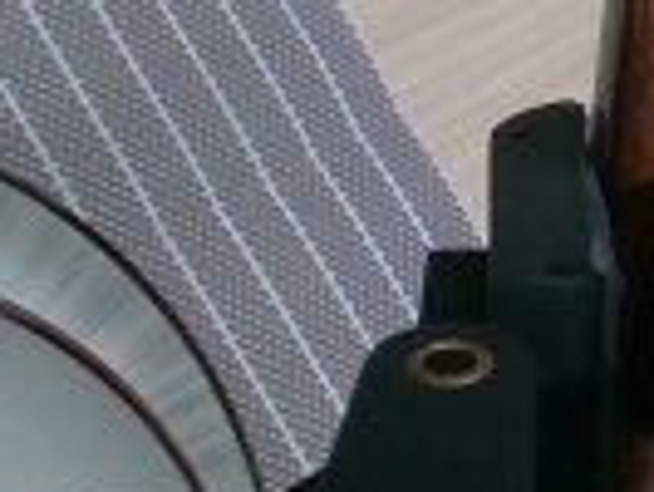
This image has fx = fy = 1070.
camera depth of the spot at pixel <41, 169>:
23.1 cm
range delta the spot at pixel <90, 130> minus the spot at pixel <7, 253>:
3.3 cm
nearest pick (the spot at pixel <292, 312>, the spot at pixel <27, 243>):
the spot at pixel <27, 243>
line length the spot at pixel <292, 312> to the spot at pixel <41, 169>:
6.0 cm
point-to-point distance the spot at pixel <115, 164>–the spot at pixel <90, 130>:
0.9 cm
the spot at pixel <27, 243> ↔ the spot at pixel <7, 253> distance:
0.4 cm
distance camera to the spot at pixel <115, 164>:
23.5 cm
